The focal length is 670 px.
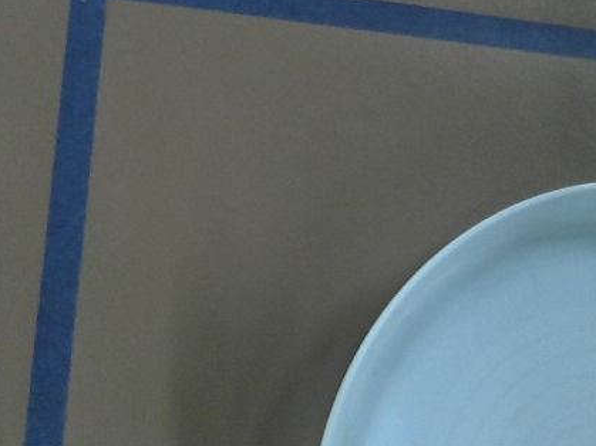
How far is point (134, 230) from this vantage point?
18.8 cm

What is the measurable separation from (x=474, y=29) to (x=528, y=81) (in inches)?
0.95

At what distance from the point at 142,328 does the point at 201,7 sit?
0.096 meters

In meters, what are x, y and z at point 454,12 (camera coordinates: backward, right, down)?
(-0.217, 0.049, -0.067)

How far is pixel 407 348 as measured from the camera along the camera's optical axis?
19.7 cm

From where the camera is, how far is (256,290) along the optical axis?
194mm

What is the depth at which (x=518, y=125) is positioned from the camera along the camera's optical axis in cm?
21.9

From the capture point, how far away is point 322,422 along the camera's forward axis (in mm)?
195

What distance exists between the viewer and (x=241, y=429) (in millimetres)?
189

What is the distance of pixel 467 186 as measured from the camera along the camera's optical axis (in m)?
0.213

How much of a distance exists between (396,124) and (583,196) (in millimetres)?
58

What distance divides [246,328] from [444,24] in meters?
0.113

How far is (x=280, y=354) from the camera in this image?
0.637 ft

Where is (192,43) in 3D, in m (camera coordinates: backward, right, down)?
(-0.197, -0.031, -0.053)

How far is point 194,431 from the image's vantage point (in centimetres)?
18.6

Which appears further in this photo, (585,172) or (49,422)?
(585,172)

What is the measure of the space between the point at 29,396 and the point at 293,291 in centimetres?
8.0

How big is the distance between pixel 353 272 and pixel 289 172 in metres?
0.035

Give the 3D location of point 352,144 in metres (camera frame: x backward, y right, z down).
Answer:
(-0.205, 0.016, -0.024)
